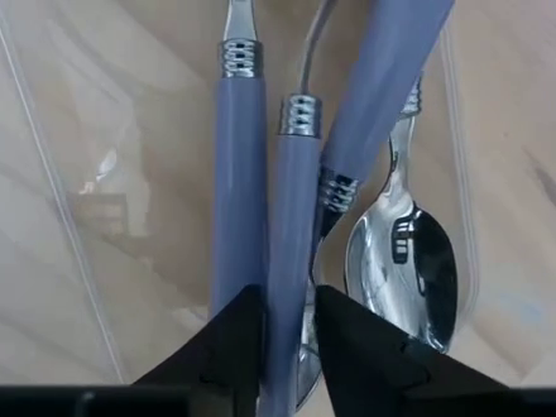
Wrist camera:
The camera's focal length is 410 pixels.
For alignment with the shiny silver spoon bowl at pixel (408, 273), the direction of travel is right.
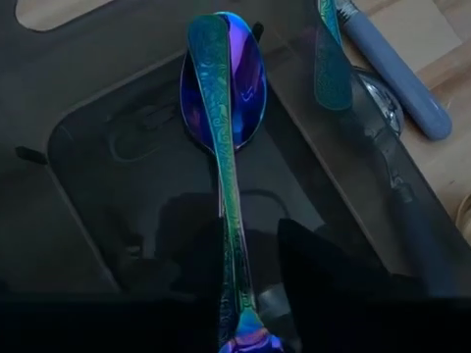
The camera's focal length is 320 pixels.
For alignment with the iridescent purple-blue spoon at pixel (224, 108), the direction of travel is left.
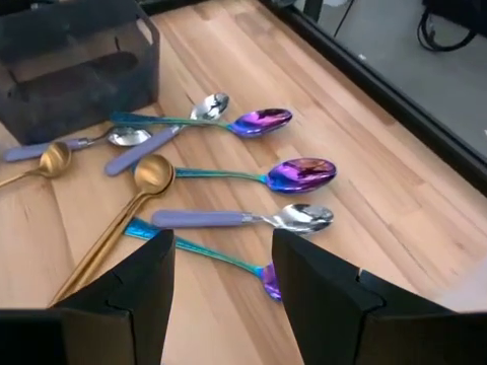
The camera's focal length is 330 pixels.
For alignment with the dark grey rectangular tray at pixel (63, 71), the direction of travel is left.
